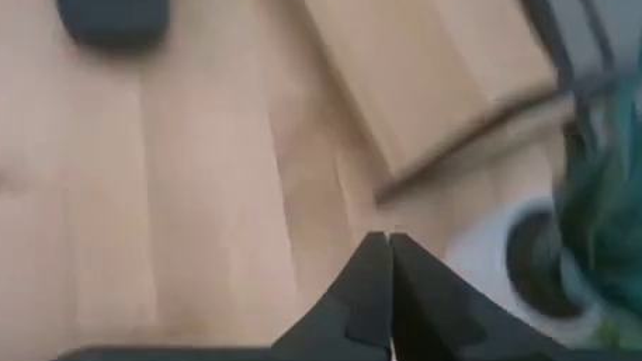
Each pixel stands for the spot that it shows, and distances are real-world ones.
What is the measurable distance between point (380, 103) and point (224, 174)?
12.6 centimetres

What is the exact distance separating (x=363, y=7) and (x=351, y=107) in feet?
0.26

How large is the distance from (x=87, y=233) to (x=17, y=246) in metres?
0.04

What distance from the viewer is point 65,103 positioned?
328mm

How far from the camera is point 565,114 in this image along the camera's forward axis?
39.2 centimetres

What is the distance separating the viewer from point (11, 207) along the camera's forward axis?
30.2cm

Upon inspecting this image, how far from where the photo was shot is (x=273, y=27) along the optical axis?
38.5 cm

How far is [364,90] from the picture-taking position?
0.34 metres

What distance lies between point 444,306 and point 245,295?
26.6 cm

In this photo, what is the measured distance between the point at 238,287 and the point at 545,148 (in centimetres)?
30.5

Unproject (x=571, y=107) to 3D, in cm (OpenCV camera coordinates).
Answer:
(22.2, -6.5, 39.1)

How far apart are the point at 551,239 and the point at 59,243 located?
12.76 inches

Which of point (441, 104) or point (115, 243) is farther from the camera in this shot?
point (441, 104)

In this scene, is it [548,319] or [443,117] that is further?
[443,117]

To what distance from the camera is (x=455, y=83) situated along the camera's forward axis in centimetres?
35.7

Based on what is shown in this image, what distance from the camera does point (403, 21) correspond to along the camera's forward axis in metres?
0.36

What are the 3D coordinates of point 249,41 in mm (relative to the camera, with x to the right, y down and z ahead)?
(-58, -113, 376)

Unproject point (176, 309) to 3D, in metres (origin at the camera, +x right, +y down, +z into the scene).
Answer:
(-0.095, 0.086, 0.307)

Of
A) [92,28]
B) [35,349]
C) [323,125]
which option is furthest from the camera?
[323,125]

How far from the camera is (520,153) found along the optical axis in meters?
0.41

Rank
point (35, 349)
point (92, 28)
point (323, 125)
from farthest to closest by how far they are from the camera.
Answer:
point (323, 125)
point (92, 28)
point (35, 349)

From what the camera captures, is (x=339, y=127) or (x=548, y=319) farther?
(x=339, y=127)

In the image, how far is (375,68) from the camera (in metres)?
0.34
